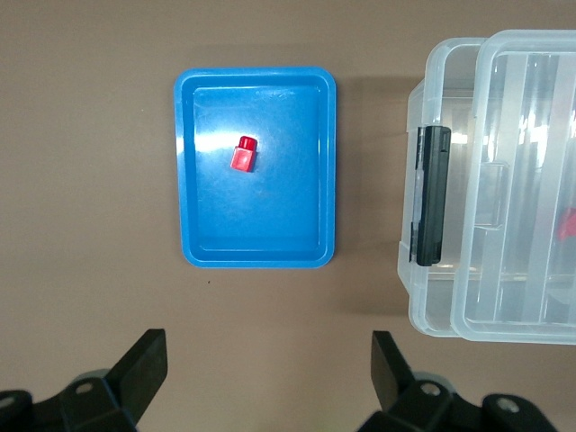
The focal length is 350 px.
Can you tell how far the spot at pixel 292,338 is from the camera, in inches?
26.1 in
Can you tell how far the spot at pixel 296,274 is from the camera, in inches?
25.3 in
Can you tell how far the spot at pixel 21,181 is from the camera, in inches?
24.5 in
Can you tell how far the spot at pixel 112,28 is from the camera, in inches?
22.8 in
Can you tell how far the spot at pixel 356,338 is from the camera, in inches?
26.0 in
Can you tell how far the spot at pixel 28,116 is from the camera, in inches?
23.8 in
